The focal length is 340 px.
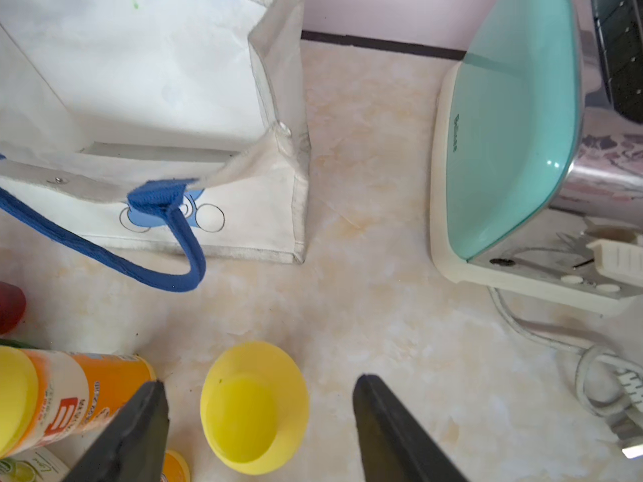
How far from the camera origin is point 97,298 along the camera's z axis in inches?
14.29

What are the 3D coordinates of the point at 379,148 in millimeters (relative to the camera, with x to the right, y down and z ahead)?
(73, -116, 454)

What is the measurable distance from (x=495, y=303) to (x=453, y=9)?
0.393m

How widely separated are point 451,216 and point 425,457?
331 mm

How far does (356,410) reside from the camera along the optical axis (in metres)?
0.103

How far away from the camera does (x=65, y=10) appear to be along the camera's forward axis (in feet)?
0.859

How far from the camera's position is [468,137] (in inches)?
14.39

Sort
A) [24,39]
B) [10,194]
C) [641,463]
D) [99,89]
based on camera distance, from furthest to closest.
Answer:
[641,463]
[99,89]
[24,39]
[10,194]

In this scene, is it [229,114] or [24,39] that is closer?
[24,39]

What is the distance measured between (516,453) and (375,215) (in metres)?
0.245

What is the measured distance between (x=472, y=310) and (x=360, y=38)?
0.403m

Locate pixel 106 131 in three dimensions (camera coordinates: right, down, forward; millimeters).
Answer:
(-289, -137, 397)

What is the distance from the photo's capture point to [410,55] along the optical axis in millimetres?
507

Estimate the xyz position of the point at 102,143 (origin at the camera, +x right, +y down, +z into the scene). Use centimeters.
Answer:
(-30.5, -12.6, 41.2)

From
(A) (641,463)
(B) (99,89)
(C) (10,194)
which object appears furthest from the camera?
(A) (641,463)

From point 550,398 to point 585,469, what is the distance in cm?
5.4

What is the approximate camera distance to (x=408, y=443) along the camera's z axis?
76 mm

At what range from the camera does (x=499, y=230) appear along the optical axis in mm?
311

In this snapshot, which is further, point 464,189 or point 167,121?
point 167,121

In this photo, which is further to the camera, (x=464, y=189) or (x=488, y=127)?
(x=464, y=189)

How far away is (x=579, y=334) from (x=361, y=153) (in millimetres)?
286

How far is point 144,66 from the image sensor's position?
1.107 ft

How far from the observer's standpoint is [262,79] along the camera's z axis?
193mm
